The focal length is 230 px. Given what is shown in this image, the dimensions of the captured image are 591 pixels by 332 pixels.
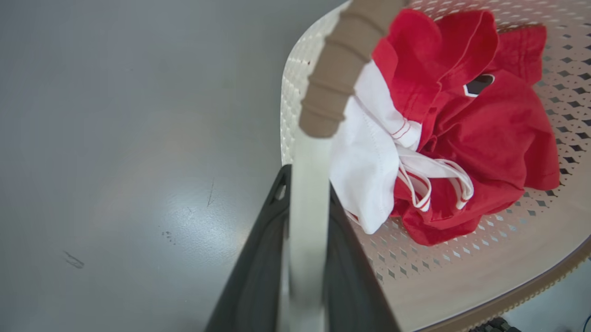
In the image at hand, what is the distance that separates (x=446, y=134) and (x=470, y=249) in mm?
107

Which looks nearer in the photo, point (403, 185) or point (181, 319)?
point (403, 185)

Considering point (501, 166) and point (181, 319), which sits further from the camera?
point (181, 319)

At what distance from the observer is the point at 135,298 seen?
0.24m

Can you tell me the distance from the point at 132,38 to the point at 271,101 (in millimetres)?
122

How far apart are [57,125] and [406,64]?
0.897 ft

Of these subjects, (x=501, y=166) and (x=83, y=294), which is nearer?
(x=501, y=166)

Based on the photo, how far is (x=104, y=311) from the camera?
23.2cm

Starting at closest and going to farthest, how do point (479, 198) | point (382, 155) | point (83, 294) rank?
point (382, 155) → point (479, 198) → point (83, 294)

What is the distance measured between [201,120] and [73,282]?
0.724ft

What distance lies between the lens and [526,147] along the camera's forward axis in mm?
172

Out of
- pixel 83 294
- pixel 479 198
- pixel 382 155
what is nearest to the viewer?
pixel 382 155

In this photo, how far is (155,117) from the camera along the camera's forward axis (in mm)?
195

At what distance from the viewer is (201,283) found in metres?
0.26

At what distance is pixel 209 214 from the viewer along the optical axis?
0.23 meters

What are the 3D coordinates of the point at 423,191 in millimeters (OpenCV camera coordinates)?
(93, 24, 161)

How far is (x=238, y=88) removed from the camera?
0.21 metres

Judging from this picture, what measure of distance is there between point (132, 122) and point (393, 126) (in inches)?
8.22

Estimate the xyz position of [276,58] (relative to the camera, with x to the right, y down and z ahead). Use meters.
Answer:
(-0.017, -0.092, 0.207)

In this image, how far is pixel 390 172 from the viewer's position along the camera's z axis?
5.43 inches

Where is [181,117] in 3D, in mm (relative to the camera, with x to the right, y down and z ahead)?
(-102, -36, 201)

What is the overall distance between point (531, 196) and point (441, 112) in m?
0.13

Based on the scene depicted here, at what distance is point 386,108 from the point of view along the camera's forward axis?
0.14 meters
